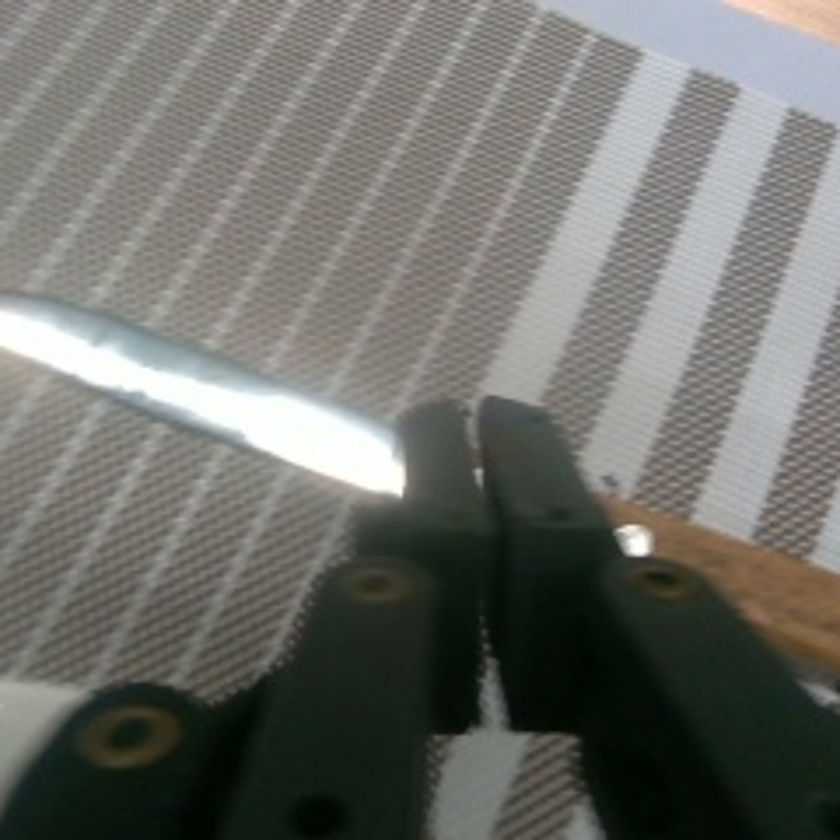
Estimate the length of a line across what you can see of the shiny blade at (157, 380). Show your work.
Real size: about 1.4 cm
Edge pixels: (146, 410), (173, 341)
Apparent size = sqrt((173 - 146)^2 + (410 - 341)^2) = 74 px
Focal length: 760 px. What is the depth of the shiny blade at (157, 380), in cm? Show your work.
Distance = focal length * real size / apparent size = 760 * 1.4 / 74 = 14.4 cm
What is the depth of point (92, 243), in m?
0.155
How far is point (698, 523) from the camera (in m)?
0.139
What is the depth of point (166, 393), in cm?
14.5
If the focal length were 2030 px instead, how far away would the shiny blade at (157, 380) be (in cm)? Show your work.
Distance = focal length * real size / apparent size = 2030 * 1.4 / 74 = 38.4 cm
